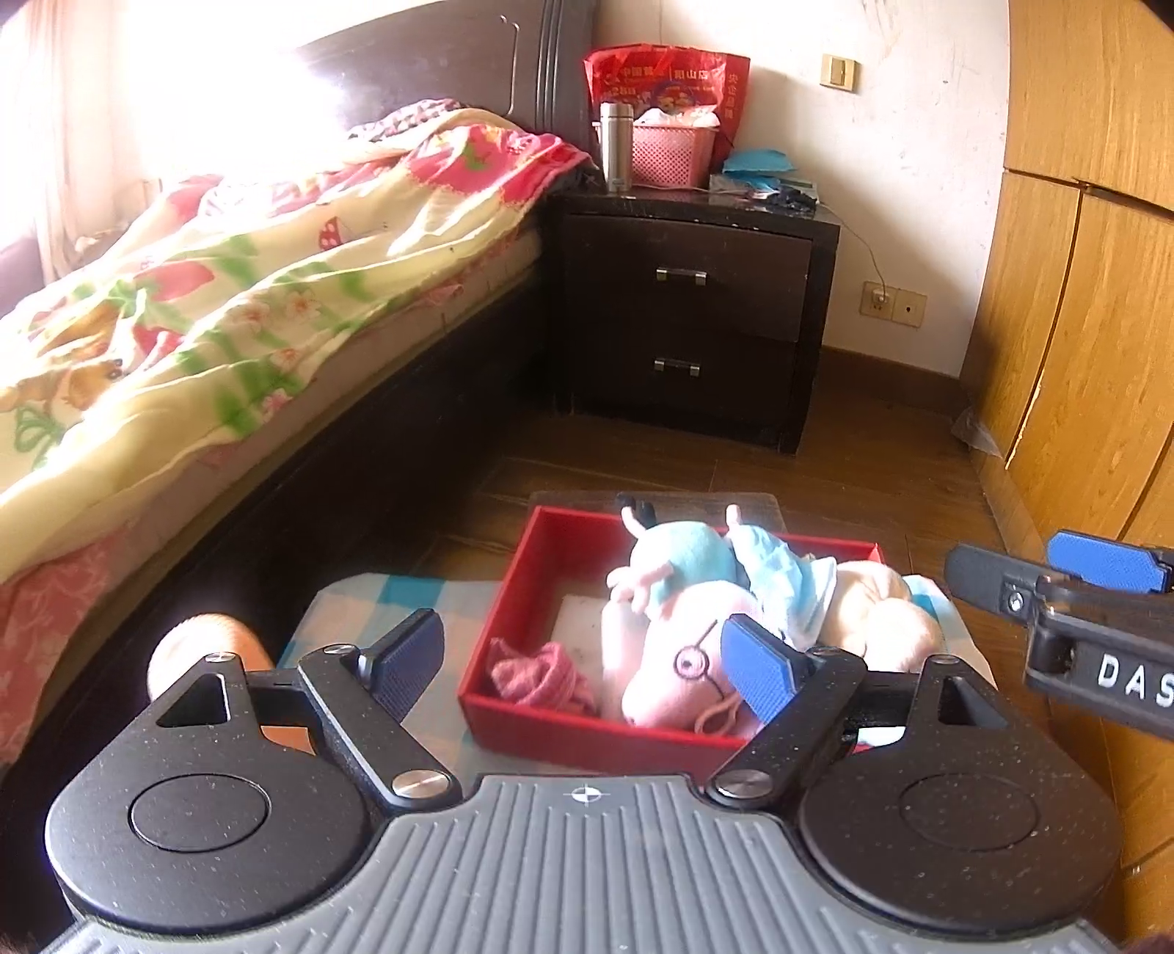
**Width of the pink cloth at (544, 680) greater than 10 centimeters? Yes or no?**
no

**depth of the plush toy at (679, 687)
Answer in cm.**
29.8

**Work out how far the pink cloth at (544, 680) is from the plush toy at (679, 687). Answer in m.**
0.079

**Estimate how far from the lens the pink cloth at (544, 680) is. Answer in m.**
0.311

